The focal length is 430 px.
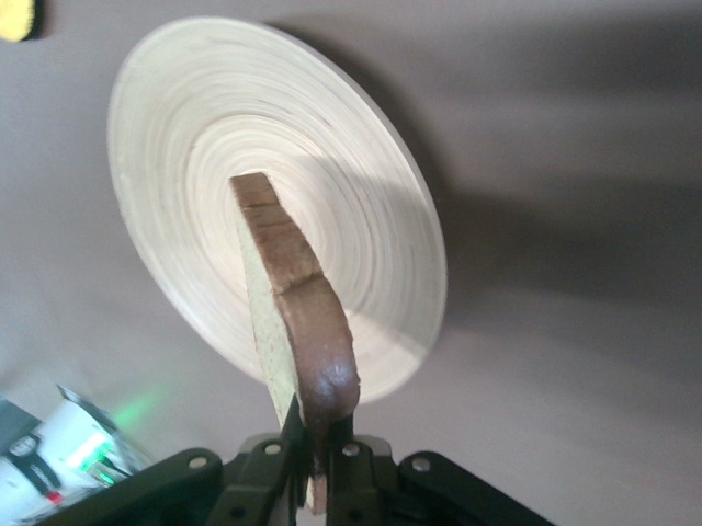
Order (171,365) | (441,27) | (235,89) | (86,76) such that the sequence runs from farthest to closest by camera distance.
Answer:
(171,365)
(86,76)
(235,89)
(441,27)

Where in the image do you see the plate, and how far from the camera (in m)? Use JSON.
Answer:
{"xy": [210, 144], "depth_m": 0.325}

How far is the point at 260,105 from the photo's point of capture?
0.28m

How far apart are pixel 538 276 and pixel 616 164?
7.9 cm

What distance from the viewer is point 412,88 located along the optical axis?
248 mm

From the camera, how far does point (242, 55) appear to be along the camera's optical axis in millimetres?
255

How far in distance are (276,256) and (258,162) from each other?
0.647 ft

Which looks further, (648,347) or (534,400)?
(534,400)

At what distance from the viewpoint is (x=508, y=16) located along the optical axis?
208mm

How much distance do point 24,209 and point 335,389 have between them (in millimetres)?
646

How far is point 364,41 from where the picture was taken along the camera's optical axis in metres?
0.25

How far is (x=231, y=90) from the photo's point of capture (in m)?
0.28

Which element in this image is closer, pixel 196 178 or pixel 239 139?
pixel 239 139

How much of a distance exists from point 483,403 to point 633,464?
10.7 centimetres

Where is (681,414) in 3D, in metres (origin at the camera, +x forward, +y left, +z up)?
(0.263, -0.205, -0.094)

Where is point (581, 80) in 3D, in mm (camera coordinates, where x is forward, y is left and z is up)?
(206, -112, 90)

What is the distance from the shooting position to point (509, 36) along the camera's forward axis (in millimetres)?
212

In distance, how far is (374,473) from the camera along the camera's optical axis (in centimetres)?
10.9
